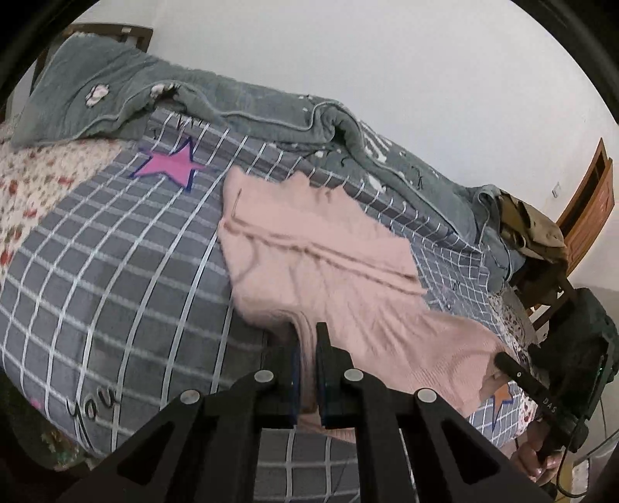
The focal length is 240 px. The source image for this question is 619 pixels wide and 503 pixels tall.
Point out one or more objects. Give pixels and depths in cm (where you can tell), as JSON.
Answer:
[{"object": "bed", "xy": [97, 271]}, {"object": "rumpled grey quilt", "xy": [240, 105], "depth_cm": 43.4}, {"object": "wooden door", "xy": [592, 201]}, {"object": "plain white wall", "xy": [387, 58]}]

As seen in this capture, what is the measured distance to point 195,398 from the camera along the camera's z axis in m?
0.063

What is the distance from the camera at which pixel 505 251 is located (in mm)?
630

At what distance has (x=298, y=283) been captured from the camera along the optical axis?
280 mm

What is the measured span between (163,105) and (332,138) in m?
0.405

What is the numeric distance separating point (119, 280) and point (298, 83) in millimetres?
876

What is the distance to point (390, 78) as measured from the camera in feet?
2.104

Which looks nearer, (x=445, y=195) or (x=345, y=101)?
(x=445, y=195)

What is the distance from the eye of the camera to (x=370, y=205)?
565 millimetres

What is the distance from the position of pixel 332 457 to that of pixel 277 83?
3.361ft

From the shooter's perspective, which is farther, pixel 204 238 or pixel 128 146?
pixel 128 146

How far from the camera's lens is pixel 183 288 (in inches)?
8.53

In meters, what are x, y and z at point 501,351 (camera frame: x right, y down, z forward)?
(0.227, 0.096, 0.193)

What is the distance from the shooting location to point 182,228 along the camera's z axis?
0.271m

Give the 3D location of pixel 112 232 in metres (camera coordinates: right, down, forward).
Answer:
(-0.228, -0.042, 0.210)

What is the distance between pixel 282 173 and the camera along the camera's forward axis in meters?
0.488

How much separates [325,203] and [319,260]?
191 mm

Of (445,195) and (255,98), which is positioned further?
(445,195)
